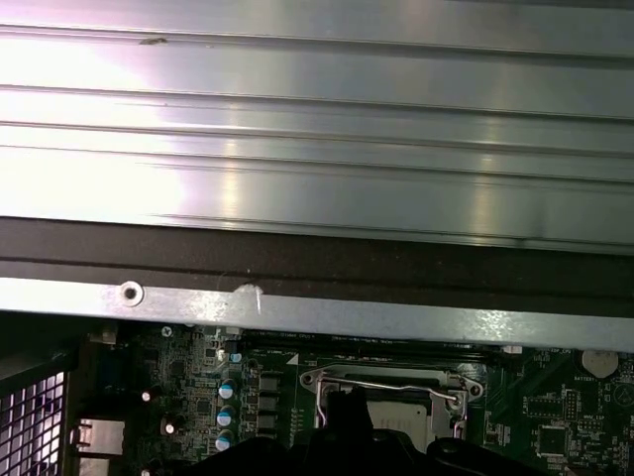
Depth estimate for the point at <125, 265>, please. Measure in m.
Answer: 0.076m
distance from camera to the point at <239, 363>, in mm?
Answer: 223mm
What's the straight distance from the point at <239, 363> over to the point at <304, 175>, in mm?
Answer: 125mm
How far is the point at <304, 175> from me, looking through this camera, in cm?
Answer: 26.0cm
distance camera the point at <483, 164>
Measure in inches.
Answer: 10.0in
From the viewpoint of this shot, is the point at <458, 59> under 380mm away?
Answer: Yes
